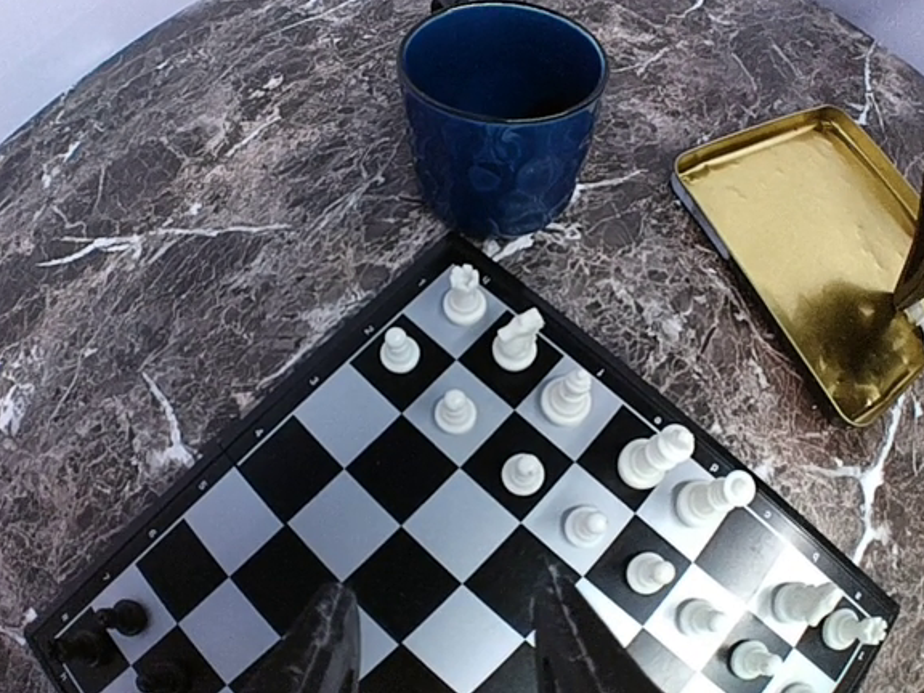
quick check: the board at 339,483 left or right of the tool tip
Confirmed: left.

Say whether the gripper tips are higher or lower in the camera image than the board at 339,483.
The gripper tips are lower in the camera image.

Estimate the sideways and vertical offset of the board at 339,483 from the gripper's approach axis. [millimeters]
To line the gripper up with the board at 339,483 in its own frame, it should move 40 mm to the left and 56 mm down.

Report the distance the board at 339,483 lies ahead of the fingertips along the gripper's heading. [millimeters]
97 mm in the pointing direction.

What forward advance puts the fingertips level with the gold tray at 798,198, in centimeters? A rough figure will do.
22 cm from the fingertips.

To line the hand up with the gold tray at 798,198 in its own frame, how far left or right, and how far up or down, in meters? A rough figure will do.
It's 0.21 m to the right and 0.04 m up.

